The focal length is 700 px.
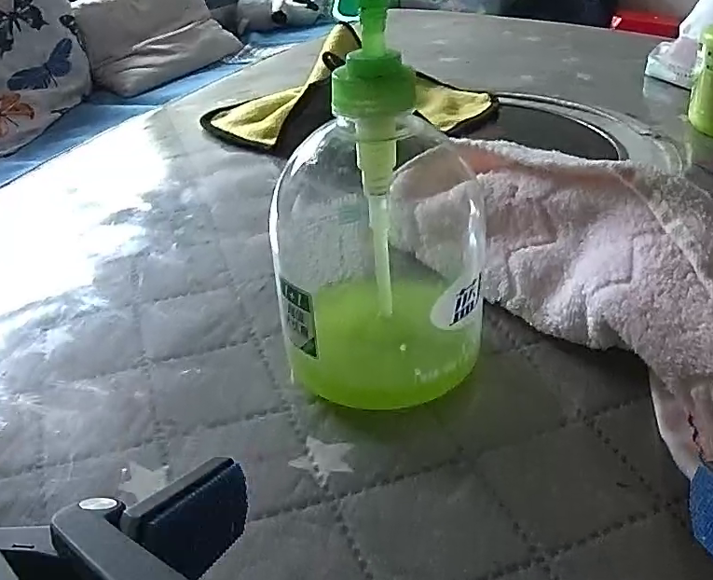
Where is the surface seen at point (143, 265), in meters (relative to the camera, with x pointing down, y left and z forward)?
(-0.014, 0.125, 0.393)

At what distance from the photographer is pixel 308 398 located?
11.32 inches

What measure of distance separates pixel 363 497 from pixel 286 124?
34.0 centimetres

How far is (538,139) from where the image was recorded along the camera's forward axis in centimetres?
56.0

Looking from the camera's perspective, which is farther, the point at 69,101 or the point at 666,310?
the point at 69,101

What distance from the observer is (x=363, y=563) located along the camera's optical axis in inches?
8.44

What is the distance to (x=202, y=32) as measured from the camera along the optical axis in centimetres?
222.8

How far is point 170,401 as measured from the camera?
289 mm

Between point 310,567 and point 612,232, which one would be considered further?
point 612,232

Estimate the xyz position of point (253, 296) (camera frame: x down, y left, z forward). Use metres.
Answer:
(0.003, 0.053, 0.357)

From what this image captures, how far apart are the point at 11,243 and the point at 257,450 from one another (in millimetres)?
273

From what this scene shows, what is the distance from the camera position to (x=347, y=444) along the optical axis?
0.263 m

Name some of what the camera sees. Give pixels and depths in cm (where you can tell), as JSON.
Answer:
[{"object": "sofa", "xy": [17, 171]}, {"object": "quilted grey table", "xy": [95, 312], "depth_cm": 35.1}, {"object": "round dark inset", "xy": [561, 126], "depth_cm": 58.7}, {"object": "tissue pack", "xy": [682, 42]}, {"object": "pale pink towel", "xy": [617, 275], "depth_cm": 26.6}, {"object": "clear pump bottle", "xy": [384, 247]}]

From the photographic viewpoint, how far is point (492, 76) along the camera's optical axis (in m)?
0.724

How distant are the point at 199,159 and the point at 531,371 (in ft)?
1.128

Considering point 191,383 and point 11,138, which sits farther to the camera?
point 11,138

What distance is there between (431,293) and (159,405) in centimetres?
12.6

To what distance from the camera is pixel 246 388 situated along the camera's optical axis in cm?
29.5
